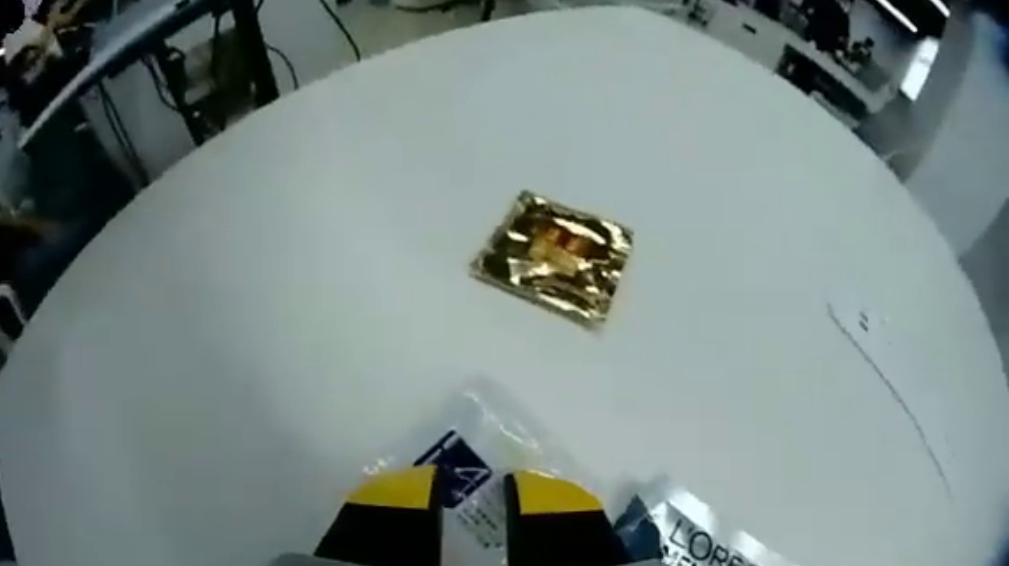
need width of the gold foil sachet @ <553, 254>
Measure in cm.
6 cm
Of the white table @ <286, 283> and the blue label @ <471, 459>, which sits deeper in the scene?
The white table
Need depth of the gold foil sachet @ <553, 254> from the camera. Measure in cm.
17 cm
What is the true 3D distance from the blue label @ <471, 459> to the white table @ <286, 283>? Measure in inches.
5 in
